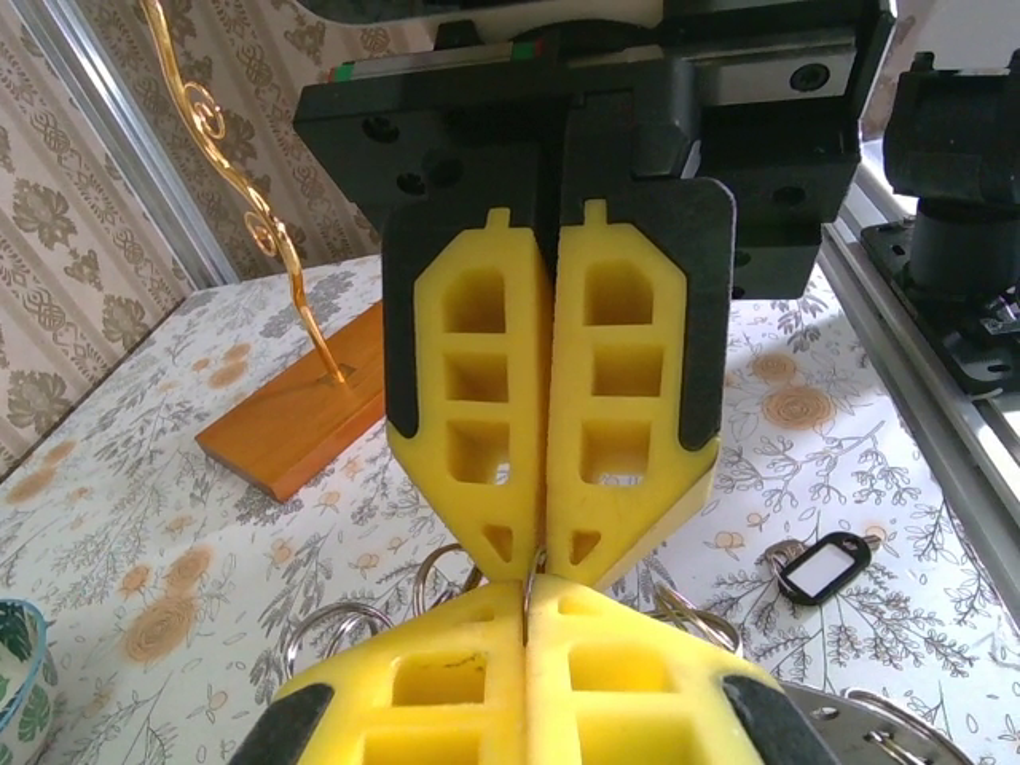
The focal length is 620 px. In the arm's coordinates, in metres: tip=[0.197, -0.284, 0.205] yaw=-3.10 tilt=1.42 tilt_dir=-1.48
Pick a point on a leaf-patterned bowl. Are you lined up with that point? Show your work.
Leaf-patterned bowl: pixel (26, 732)
Where the gripper would land if lowered vertically: below the image
Gap right in the image ≈ -0.285 m
Gap up in the image ≈ 0.086 m
Image right, in the arm's axes = (cos(yaw), sin(yaw)) = (cos(-3.10), sin(-3.10)) = (-0.999, -0.042)
Image up, in the arm's axes = (-sin(yaw), cos(yaw)) = (0.042, -0.999)
Move = gap right * image right + gap up * image up = -0.285 * (-0.999, -0.042) + 0.086 * (0.042, -0.999) = (0.288, -0.074) m
New position = tip + move = (0.197, -0.284) + (0.288, -0.074) = (0.485, -0.358) m
Length of the move = sqrt(0.288^2 + (-0.074)^2) = 0.297 m
Lined up (within 0.02 m)? 0.297 >= 0.02, so no
